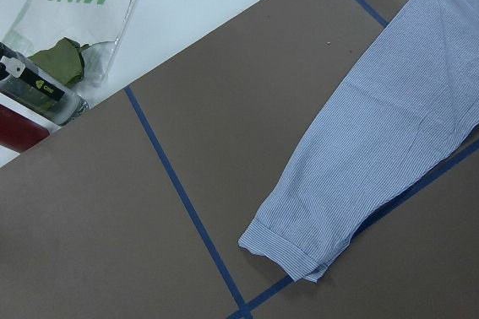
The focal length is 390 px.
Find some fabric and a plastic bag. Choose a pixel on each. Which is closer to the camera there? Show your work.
Fabric: at (459, 49), depth ≈ 57.9 cm
Plastic bag: at (81, 0), depth ≈ 90.6 cm
Comparison: 57.9 < 90.6
Closer to the camera: fabric
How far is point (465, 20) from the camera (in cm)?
59.6
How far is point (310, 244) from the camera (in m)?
0.495
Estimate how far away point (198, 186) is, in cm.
56.9
